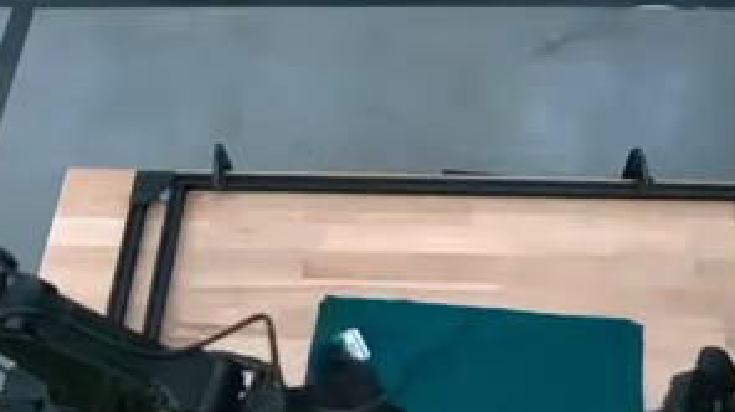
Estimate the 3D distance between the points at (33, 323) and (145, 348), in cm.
9.7
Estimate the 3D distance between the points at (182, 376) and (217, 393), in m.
0.037
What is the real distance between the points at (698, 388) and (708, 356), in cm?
8.8
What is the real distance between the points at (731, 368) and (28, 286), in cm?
69.6
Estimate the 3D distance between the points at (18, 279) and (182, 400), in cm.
17.7
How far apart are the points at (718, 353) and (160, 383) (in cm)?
57.2
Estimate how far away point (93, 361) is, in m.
0.715
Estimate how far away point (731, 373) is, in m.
0.855
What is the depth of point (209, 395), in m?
0.761
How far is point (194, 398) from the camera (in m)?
0.754
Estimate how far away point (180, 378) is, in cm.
75.0
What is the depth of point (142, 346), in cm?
73.7
